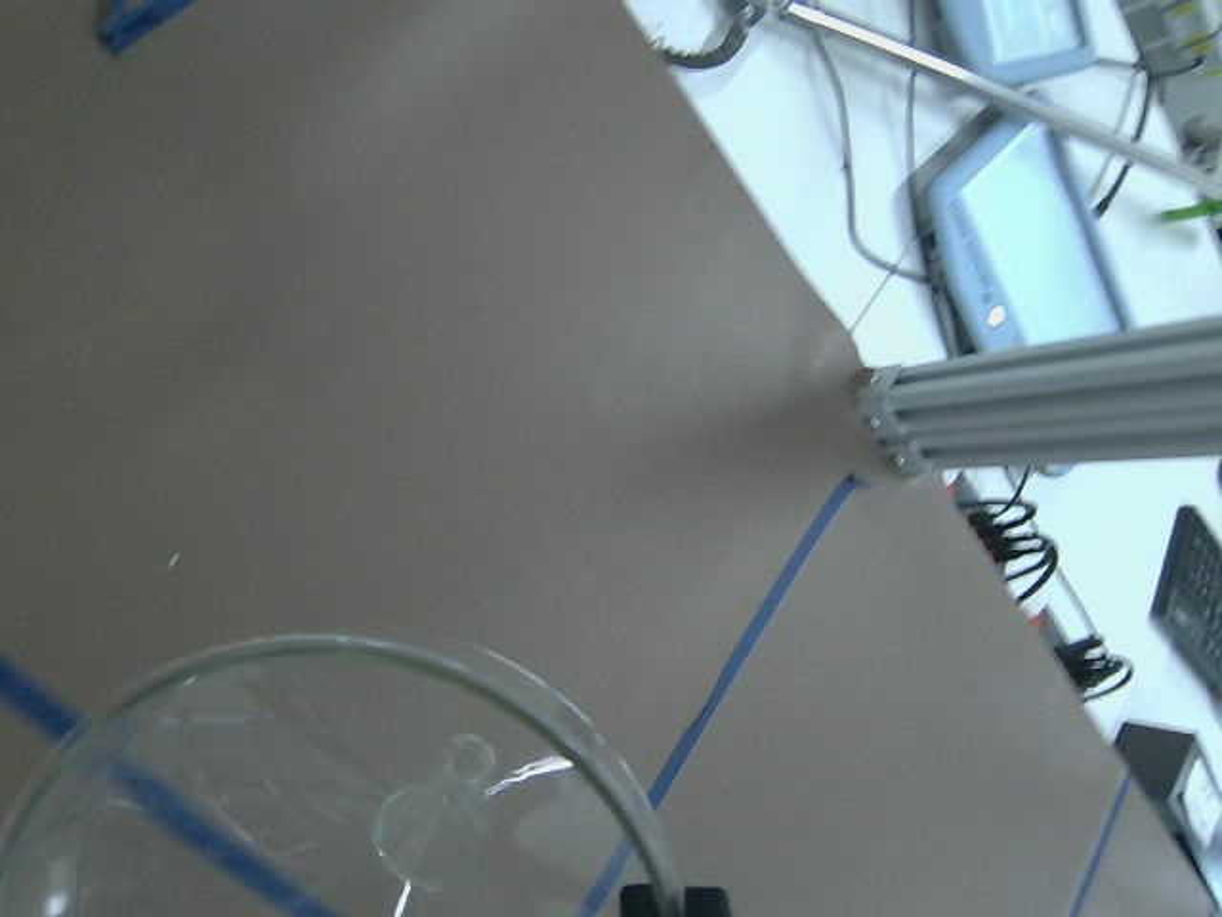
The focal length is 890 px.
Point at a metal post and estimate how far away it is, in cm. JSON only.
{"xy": [1131, 392], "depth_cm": 41.5}
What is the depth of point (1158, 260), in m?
0.996
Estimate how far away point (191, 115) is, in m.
0.342
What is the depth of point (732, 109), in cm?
64.5
